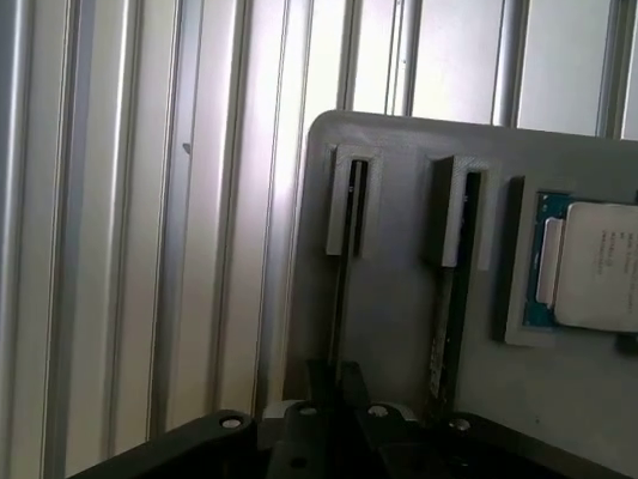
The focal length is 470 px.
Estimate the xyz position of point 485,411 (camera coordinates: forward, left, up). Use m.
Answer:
(0.175, -0.060, -0.063)

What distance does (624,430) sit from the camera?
0.584 ft

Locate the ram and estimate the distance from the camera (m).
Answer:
(344,261), 0.166 m

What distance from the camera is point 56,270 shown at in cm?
17.2

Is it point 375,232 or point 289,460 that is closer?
point 289,460

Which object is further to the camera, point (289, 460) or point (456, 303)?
point (456, 303)

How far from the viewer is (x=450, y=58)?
0.174 metres

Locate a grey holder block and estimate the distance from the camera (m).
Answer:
(393, 334), 0.172 m

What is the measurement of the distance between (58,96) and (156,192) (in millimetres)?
51

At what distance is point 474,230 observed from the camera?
0.151 metres

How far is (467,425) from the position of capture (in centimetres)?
10.2

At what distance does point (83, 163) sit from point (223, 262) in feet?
0.211

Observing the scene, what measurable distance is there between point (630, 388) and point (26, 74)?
25.0cm

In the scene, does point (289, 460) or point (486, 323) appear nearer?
point (289, 460)

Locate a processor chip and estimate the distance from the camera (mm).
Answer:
[607,264], 160 mm

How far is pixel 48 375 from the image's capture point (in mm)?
173

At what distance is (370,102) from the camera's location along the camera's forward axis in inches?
6.81

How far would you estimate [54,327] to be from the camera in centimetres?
17.3

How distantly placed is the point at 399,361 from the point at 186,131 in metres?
0.115

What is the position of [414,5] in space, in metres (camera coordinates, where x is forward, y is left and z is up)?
(0.173, -0.035, 0.086)
